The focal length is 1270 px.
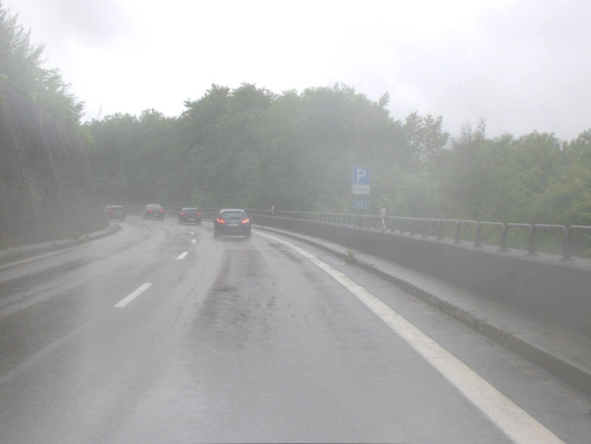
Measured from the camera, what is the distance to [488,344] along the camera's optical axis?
45.9ft

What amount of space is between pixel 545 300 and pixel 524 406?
611 centimetres

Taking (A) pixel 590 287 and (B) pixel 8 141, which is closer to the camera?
(A) pixel 590 287

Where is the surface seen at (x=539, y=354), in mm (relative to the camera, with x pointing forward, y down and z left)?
(12293, 1274, -2373)

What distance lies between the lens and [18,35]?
54.4 metres

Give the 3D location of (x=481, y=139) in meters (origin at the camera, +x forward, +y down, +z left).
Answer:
(60.86, -3.95, -8.92)

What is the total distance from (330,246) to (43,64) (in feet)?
64.1

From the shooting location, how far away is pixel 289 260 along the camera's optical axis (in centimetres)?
4272

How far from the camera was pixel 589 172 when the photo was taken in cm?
7803

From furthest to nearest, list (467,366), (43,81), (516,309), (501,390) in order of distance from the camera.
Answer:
(43,81) → (516,309) → (467,366) → (501,390)

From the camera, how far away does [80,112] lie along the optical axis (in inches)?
2971

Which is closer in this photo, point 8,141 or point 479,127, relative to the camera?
point 8,141

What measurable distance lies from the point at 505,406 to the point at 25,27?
47789 millimetres

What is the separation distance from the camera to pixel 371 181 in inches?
1679

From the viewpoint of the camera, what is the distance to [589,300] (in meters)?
13.3

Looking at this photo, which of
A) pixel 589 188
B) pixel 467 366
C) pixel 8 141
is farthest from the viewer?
pixel 589 188

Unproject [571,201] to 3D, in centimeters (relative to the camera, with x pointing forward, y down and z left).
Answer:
(7560, -123, -1649)

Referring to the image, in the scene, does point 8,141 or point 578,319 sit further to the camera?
point 8,141

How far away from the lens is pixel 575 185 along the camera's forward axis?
7566cm

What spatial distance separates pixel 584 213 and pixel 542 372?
2528 inches

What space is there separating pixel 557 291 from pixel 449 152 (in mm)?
62777

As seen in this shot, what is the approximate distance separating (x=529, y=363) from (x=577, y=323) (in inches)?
65.5

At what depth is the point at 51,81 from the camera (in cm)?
5654
